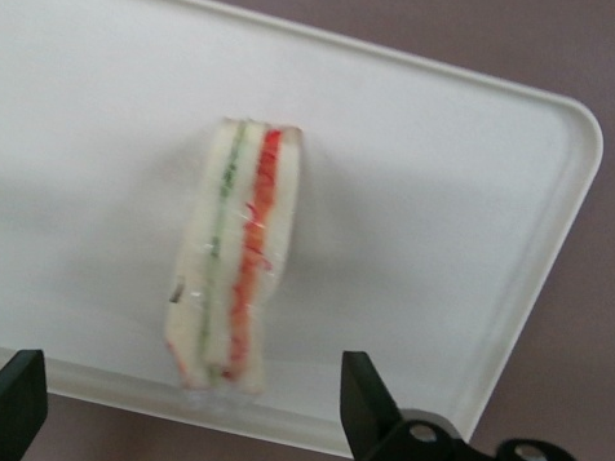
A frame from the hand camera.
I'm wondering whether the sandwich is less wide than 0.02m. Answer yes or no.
No
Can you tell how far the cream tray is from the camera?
Depth: 0.296m.
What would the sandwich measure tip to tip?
It's 0.152m long.
